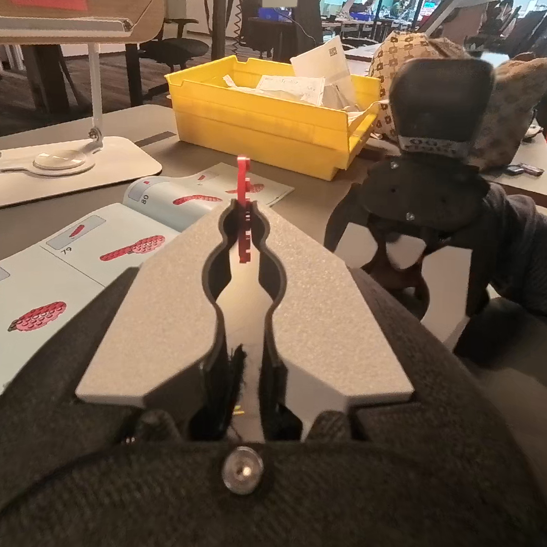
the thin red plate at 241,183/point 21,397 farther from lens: thin red plate at 241,183
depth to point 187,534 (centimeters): 5
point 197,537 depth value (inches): 2
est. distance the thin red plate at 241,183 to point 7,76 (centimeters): 449
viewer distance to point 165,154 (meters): 0.49
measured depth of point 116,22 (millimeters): 348
